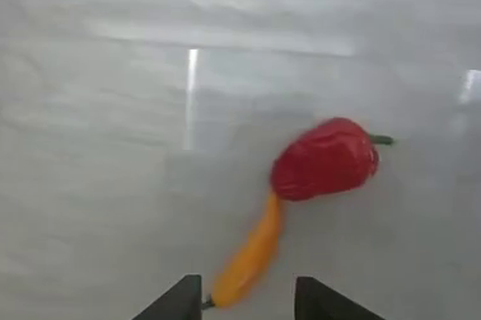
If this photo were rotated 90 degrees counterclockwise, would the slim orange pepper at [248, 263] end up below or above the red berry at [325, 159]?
below
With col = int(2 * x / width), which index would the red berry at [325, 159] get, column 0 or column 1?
column 1
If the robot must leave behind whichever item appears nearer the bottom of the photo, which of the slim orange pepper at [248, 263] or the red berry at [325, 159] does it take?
the red berry
